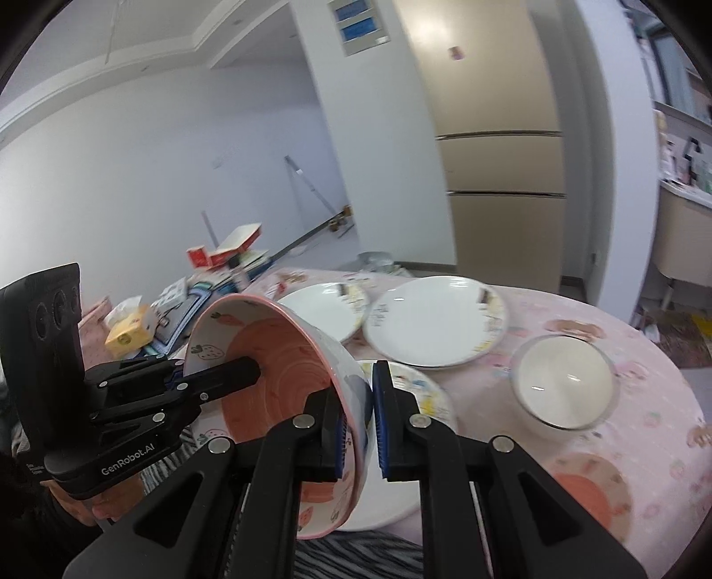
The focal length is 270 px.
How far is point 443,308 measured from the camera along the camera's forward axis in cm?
42.8

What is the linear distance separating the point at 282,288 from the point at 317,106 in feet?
11.376

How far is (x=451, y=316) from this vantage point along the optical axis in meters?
0.405

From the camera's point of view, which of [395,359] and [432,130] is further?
[432,130]

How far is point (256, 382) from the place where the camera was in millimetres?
160

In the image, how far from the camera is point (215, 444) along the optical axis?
6.1 centimetres

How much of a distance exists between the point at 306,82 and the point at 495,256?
333.9cm

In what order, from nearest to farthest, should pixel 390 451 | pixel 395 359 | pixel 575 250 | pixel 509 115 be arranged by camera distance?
pixel 390 451 < pixel 395 359 < pixel 509 115 < pixel 575 250

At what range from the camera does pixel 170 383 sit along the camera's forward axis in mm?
135

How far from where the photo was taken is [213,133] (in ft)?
6.863

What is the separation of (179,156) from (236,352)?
2.687 m

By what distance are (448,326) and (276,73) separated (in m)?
3.566

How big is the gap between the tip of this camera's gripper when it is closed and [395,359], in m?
0.232

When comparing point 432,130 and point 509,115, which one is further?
point 432,130

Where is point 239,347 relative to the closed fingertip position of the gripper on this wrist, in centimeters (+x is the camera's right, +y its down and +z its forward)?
(-7.0, -0.7, 2.3)

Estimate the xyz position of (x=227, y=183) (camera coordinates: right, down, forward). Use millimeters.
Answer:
(-1275, -1146, 2369)

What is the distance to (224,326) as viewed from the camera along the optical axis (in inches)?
5.50

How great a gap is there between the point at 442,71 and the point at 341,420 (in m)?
1.194

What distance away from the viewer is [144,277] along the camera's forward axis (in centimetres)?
188.1

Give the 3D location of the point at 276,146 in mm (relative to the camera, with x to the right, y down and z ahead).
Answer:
(-894, -1731, 2707)

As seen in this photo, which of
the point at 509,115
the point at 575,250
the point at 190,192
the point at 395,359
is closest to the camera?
the point at 395,359

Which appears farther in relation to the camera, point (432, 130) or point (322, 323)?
point (432, 130)

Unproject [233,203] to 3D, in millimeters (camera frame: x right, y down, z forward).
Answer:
(-1226, -955, 2475)

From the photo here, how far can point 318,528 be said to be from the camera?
83 millimetres

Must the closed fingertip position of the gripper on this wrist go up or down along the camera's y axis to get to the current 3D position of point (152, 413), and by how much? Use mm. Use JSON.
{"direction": "down", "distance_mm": 22}

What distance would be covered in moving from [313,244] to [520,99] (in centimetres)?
271.6

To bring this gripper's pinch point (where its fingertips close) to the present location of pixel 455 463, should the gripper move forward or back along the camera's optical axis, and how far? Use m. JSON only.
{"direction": "back", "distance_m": 0.074}
